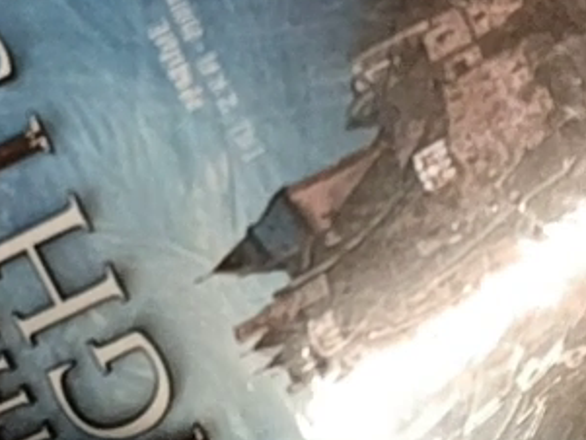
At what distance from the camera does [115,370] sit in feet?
0.297

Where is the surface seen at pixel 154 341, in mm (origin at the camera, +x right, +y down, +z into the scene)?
(-20, 18, 92)

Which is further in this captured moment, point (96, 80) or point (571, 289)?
point (571, 289)

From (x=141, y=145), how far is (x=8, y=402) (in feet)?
0.141

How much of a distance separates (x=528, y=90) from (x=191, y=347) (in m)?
0.068

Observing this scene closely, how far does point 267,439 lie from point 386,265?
0.032 m

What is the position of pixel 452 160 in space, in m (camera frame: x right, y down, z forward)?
(0.026, -0.009, 0.102)

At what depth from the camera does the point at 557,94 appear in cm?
10.7

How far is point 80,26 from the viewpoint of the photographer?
0.286 feet

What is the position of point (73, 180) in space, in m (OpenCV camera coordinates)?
(-0.031, -0.005, 0.088)

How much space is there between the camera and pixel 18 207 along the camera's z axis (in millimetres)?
87

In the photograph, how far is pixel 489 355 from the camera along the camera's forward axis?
0.355 feet

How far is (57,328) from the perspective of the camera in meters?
0.089

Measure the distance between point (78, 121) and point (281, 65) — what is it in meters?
0.031

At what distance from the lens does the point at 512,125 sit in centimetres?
10.5

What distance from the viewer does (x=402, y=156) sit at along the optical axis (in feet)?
0.329

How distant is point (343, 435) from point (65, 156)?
6.1cm

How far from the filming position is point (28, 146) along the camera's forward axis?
86 millimetres
